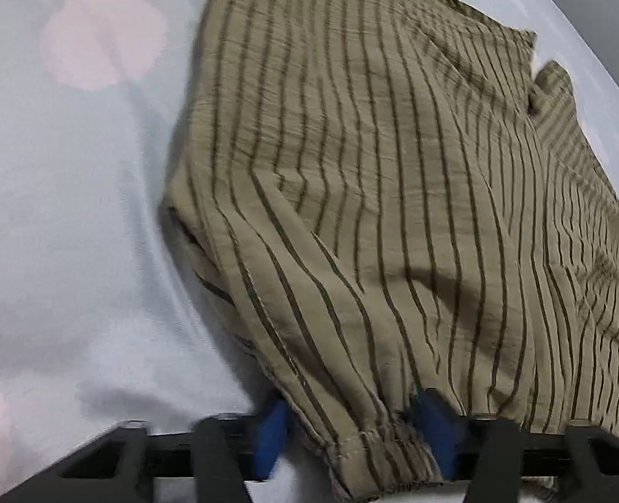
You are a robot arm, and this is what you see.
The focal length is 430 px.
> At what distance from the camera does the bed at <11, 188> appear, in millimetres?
131
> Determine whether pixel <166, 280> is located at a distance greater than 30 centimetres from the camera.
No.
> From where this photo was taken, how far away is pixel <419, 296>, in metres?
0.183
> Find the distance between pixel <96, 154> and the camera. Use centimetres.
15.3
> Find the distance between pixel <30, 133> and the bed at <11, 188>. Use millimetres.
25
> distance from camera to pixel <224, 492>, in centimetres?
6.7
